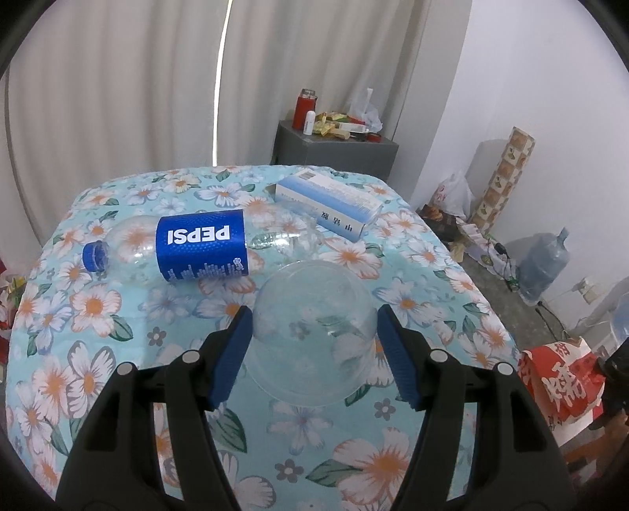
Looking at this photo, what's the depth of the empty Pepsi bottle at (201,246)? Roughly is fine. -> Approx. 0.18 meters.
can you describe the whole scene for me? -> a two-fingered gripper with blue tips is over a table covered in a floral cloth, with a plastic bottle, a box and a clear round item on it. behind the table there are pale curtains and a small grey cabinet with odds and ends on top. on the right, by a white wall, there's a patterned roll, a big bluish water jug and a red and white bag.
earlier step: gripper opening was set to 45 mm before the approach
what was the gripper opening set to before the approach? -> 45 mm
Please report the distance between the lens and the grey cabinet at (334,149). Roughly is fine. -> Approx. 0.93 meters.
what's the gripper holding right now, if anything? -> it looks like it's holding a clear, round plastic object between its two blue-tipped fingers.
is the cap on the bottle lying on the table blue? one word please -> yes
From this vantage point, how far off is the white-blue carton at (334,204)? Roughly is fine. -> Approx. 0.30 meters.
